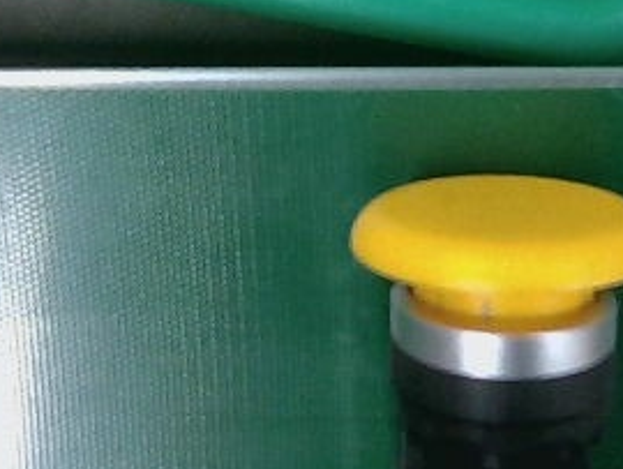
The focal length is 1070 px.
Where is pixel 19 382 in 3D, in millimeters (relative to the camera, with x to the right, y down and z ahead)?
(-43, 22, 167)

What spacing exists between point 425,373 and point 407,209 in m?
0.022

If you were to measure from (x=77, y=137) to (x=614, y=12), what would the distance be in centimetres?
9.7

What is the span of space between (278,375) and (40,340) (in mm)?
36

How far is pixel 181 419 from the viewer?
165 mm

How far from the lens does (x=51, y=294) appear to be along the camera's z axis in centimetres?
16.4

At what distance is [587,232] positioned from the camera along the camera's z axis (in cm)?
13.7

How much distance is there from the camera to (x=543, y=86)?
0.151 m

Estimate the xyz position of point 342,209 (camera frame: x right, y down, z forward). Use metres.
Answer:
(0.005, -0.004, 0.157)

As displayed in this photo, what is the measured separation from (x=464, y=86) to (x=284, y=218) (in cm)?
3.2

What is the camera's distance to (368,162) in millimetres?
155

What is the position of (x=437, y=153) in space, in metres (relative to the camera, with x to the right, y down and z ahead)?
(0.018, -0.012, 0.154)

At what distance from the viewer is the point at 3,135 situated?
0.526 feet

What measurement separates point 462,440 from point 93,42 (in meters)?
0.128

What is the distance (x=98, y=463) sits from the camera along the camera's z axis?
0.167 meters

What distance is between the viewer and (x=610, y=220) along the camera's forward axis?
0.458ft

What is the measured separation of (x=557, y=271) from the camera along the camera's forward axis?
0.134m
